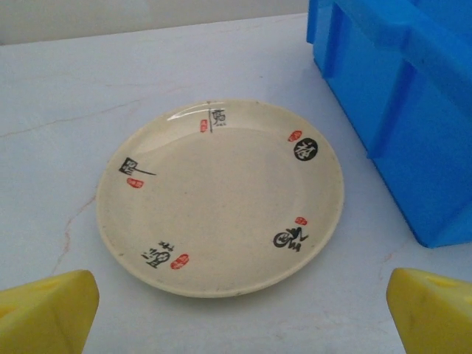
Prompt: Poking the blue bin at (405, 103) so it moves away from the image's vertical centre line: right or left side?
Response: Left

Prompt: If the blue bin at (405, 103) were pushed to the left in the image, would it end up nearer the photo's centre?
Response: Yes

